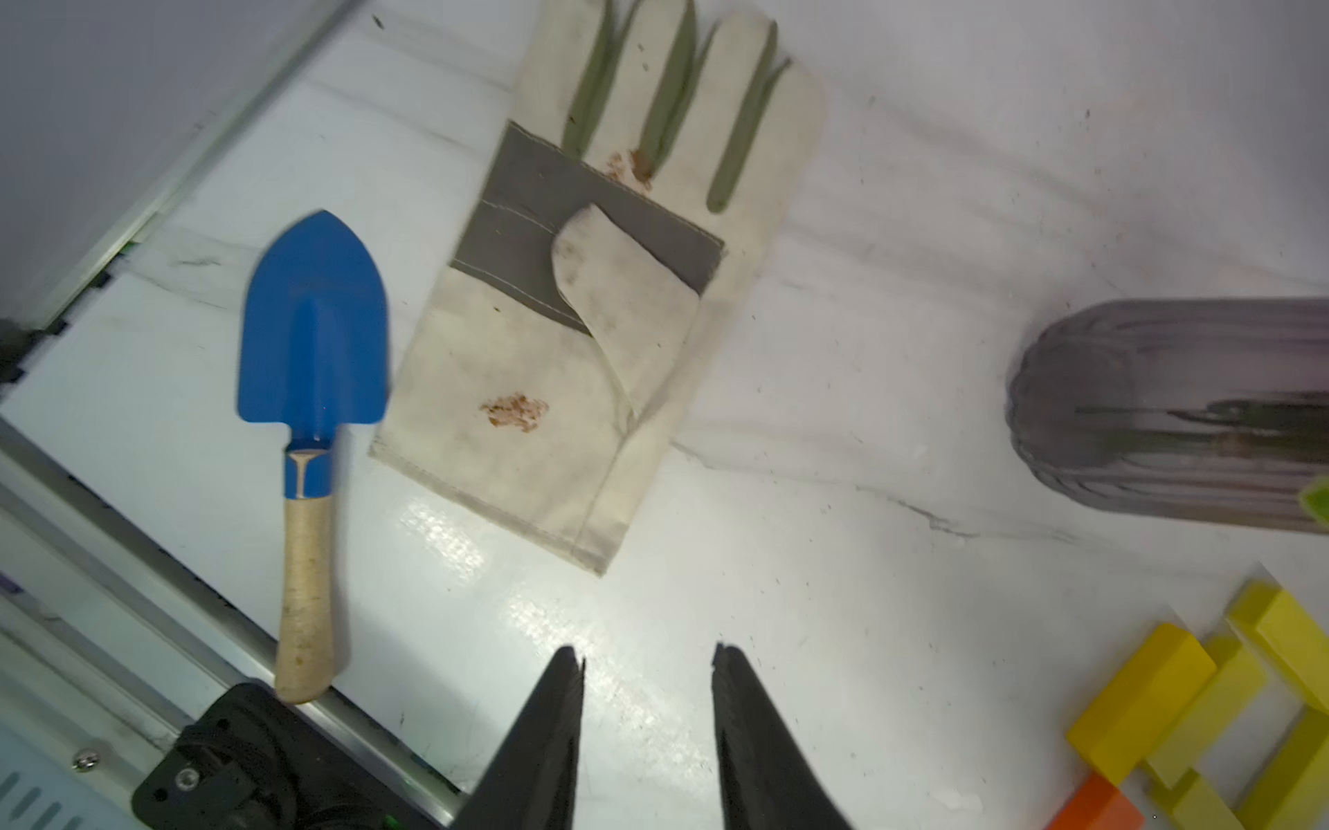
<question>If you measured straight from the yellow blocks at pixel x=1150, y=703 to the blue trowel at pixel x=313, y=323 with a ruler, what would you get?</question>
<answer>About 50 cm</answer>
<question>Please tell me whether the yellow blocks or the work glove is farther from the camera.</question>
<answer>The yellow blocks</answer>
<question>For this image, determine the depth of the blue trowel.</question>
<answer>About 22 cm</answer>
